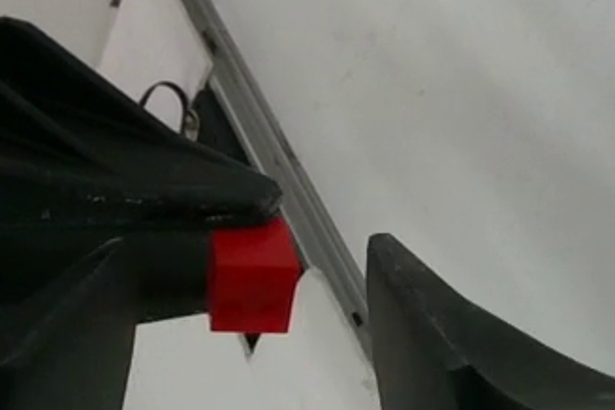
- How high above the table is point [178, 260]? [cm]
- Roughly 23.1 cm
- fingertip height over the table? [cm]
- Roughly 22.1 cm
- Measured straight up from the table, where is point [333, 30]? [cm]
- Roughly 0.0 cm
